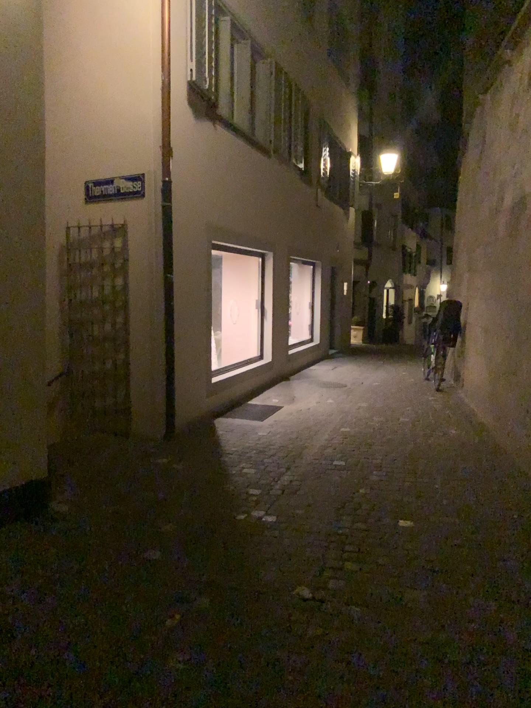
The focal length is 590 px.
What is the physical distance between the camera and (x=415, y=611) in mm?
2811

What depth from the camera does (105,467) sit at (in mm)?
4629

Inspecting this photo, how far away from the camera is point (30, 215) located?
3.71 metres

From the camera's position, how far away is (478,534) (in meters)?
3.63

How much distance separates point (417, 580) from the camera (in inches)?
122

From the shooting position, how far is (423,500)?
13.6 feet

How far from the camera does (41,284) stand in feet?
13.0

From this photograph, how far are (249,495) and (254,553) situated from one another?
2.97ft

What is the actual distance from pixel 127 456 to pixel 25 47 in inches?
120

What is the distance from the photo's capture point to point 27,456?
3.90 m

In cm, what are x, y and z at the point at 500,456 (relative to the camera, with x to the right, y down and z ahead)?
(200, 93, 499)

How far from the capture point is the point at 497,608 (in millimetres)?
2828

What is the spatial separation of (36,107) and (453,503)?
12.4ft

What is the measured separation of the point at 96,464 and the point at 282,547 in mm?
1851

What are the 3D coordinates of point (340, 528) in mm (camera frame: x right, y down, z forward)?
(483, 1160, 3762)

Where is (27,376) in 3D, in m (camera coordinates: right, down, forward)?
(-1.54, 0.19, 3.83)
